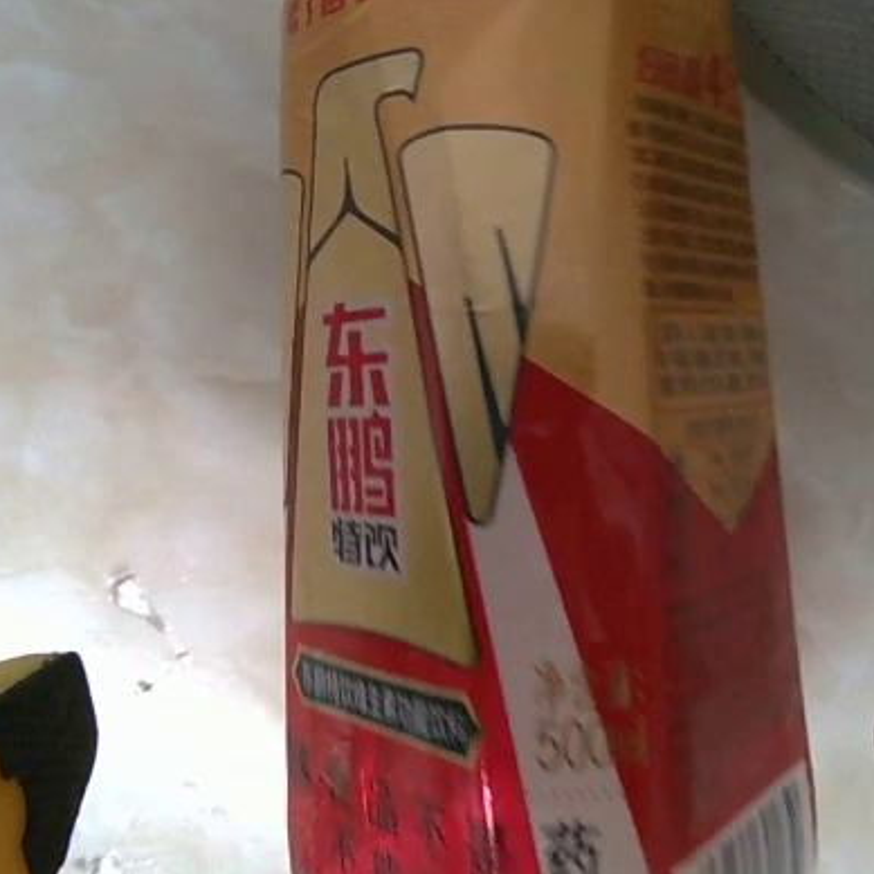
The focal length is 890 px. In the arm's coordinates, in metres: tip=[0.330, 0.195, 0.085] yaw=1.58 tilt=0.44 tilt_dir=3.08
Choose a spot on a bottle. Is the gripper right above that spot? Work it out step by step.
Bottle: at (542, 668)
Going straight down, the gripper lands at: (486, 689)
Error right in the image ≈ 0.006 m
Error up in the image ≈ 0.003 m
Image right, in the arm's axes = (cos(yaw), sin(yaw)) = (cos(1.58), sin(1.58)) = (-0.009, 1.000)
Image up, in the arm's axes = (-sin(yaw), cos(yaw)) = (-1.000, -0.009)
Move = error right × image right + error up × image up = 0.006 × (-0.009, 1.000) + 0.003 × (-1.000, -0.009) = (-0.003, 0.006) m
Target = tip + move = (0.330, 0.195) + (-0.003, 0.006) = (0.327, 0.201) m
Distance to move = √((-0.003)² + 0.006²) = 0.007 m
Lined up (within 0.02 m)? 0.007 < 0.02, so yes
